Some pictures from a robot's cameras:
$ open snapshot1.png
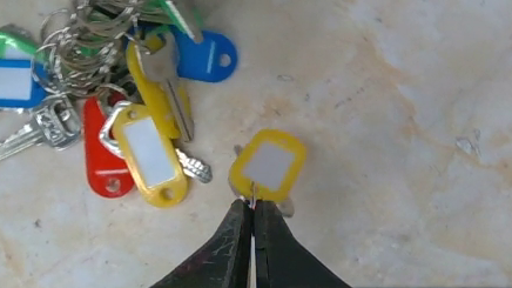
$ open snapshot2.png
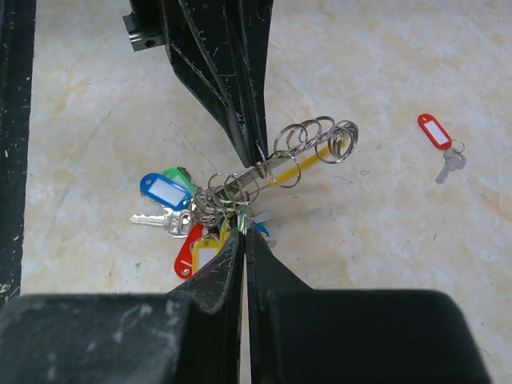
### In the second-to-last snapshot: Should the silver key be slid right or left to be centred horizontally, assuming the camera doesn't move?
right

